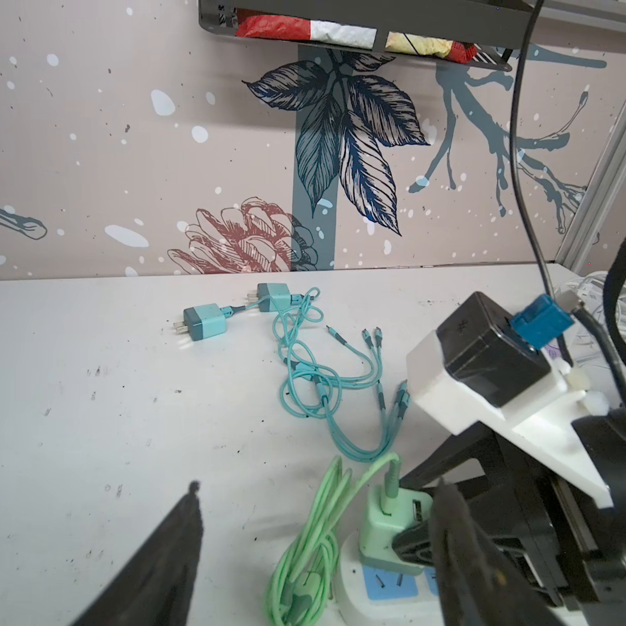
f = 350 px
Q: Do you know how far the fingertips are from the plug at [205, 318]? (in meters) A rough figure will do. Reply in plain English.
A: My estimate: 0.38 metres.
